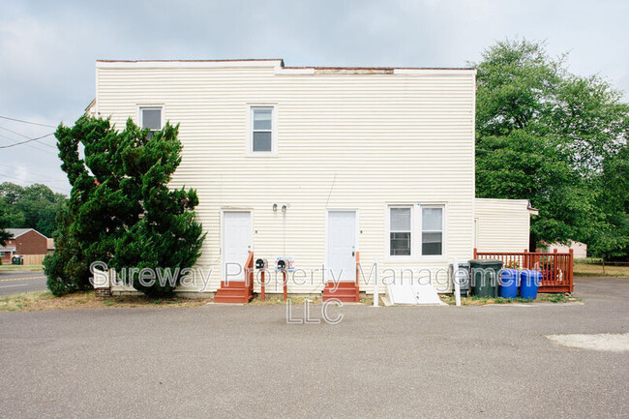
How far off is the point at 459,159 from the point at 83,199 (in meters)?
10.4

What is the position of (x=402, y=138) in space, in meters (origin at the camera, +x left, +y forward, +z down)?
(-2.57, 11.66, -2.07)

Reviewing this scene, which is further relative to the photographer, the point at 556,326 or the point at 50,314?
the point at 50,314

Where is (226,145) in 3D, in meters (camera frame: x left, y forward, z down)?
(2.56, 11.60, -1.86)

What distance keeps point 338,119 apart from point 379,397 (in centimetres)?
857

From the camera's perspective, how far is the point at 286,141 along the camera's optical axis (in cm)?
1162

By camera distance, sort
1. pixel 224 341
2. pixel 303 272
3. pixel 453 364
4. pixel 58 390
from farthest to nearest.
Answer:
pixel 303 272
pixel 224 341
pixel 453 364
pixel 58 390

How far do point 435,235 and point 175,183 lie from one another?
7.76m

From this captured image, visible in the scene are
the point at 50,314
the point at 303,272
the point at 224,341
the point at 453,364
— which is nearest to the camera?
the point at 453,364

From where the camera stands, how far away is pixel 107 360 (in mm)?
5852

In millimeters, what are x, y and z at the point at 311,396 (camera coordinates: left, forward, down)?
(39, 4559, 2142)

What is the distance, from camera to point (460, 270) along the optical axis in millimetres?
11156

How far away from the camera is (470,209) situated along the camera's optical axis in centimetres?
1164

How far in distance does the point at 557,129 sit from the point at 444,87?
18.3 m

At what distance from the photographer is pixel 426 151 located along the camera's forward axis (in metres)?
11.7

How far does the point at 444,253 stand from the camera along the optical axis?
456 inches

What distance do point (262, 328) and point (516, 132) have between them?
2213 cm

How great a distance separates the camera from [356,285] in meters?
10.8

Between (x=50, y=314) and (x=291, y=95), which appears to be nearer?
(x=50, y=314)

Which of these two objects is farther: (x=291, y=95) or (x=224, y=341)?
(x=291, y=95)

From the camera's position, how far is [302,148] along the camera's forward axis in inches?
457

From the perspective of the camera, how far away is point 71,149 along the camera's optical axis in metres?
10.4

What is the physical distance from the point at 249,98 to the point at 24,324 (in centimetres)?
779
